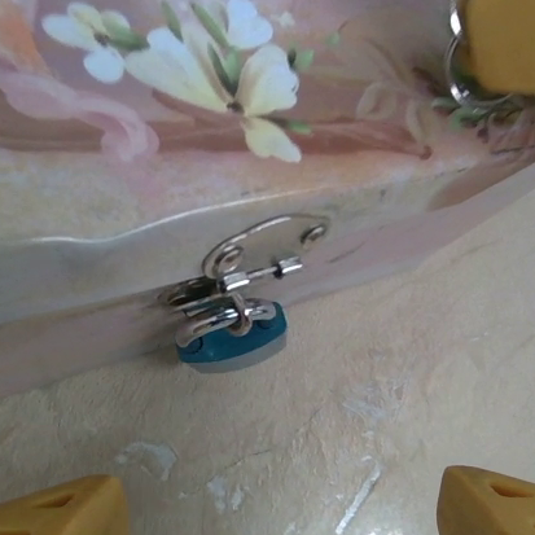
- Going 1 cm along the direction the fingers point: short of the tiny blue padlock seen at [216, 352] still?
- Yes
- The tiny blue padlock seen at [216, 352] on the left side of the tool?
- Yes
